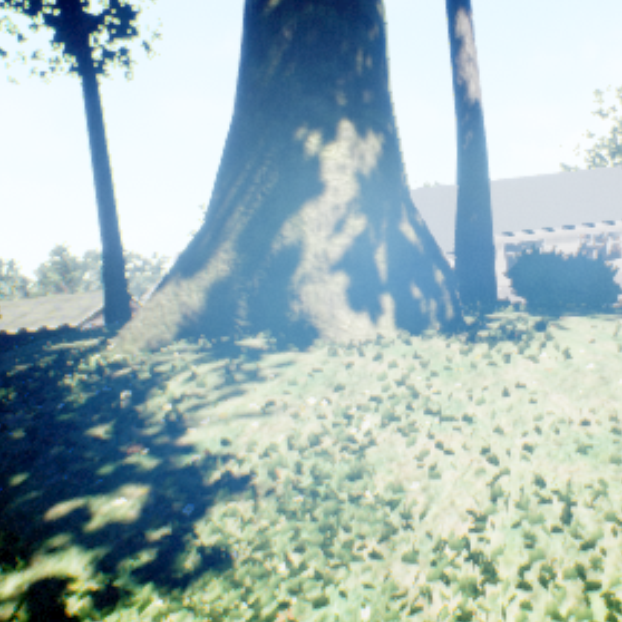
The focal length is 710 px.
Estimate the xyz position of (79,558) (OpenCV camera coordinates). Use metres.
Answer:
(-1.55, 1.69, 5.81)

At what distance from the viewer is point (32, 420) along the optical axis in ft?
28.1

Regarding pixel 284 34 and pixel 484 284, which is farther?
pixel 484 284

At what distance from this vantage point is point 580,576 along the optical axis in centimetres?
427

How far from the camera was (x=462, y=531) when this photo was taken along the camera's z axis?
4882 millimetres

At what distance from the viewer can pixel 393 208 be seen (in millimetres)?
9358

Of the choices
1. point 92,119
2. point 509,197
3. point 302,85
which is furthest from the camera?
point 509,197

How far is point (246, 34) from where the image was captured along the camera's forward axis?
9.46 m

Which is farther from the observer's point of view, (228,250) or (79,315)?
(79,315)

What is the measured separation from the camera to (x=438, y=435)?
20.0 ft

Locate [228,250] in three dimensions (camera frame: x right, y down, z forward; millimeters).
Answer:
(-1000, -835, 9666)

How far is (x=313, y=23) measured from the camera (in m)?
8.89

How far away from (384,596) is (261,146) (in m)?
6.18

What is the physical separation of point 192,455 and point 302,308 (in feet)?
8.82

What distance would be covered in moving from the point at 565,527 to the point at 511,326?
448 centimetres

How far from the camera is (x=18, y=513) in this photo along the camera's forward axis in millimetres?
6538

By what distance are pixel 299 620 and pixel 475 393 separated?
3.00 meters

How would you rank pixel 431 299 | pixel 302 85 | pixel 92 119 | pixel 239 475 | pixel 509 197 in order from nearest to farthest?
pixel 239 475 < pixel 302 85 < pixel 431 299 < pixel 92 119 < pixel 509 197

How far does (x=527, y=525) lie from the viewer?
4.83m

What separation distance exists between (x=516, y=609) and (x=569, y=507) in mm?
1034

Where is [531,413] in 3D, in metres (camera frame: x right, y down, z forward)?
(1.99, 0.91, 6.32)

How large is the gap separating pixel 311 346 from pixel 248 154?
2.65m

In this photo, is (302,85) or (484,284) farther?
(484,284)
